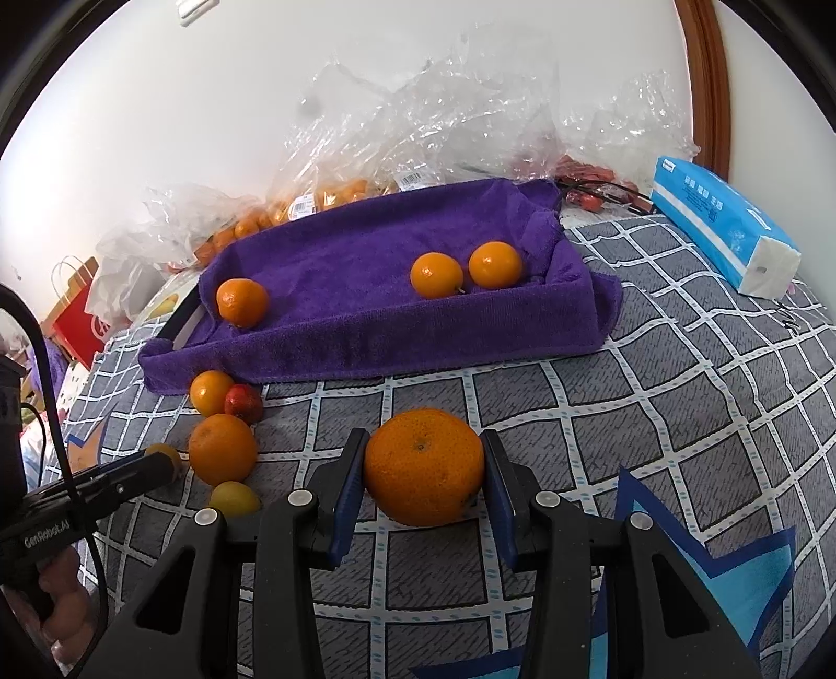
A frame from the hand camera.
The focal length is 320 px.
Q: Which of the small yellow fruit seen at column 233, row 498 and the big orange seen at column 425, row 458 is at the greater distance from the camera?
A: The small yellow fruit.
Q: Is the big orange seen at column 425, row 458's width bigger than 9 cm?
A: No.
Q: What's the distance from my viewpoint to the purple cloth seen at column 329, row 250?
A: 30.8 cm.
